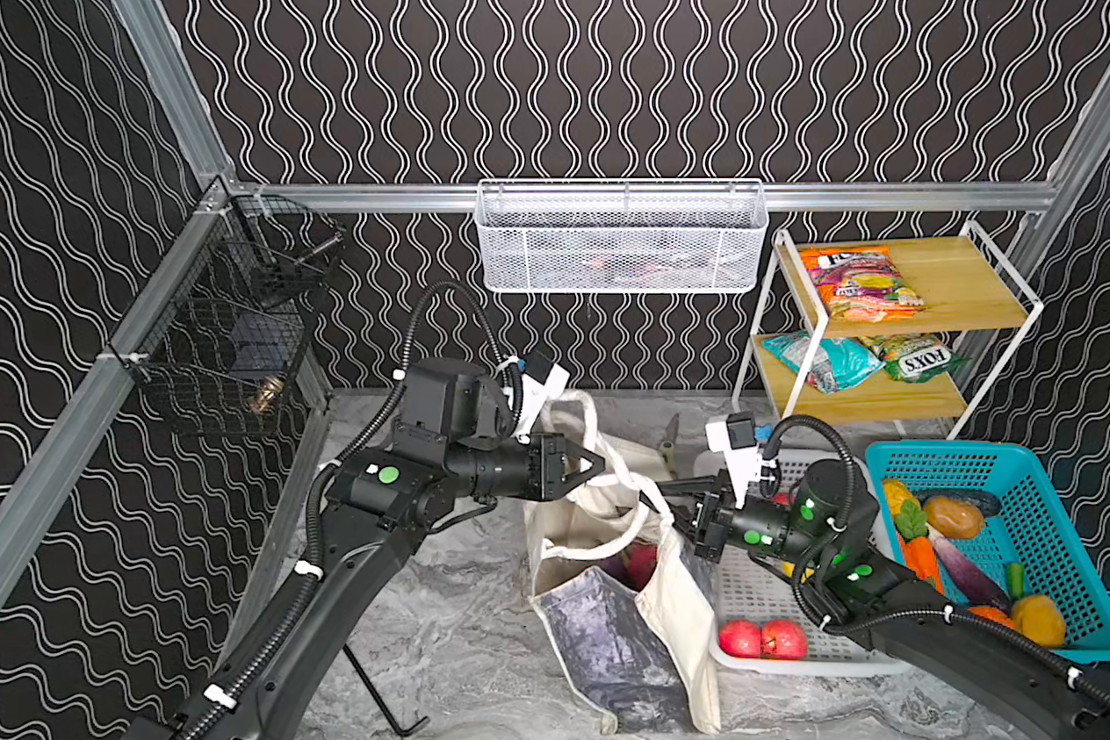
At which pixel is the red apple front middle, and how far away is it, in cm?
(782, 639), 86.7 cm
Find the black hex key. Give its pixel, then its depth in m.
(351, 652), 0.913 m
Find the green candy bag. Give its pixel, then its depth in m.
(917, 357), 1.019 m
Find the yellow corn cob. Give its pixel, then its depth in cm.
(898, 492), 102.1 cm
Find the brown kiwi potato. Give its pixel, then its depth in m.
(962, 523), 1.000 m
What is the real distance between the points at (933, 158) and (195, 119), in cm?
100.1
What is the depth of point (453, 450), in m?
0.592
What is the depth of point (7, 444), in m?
0.608
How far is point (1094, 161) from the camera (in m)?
0.891
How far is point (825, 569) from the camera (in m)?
0.613
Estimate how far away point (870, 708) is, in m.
0.872
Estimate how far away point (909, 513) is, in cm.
100.4
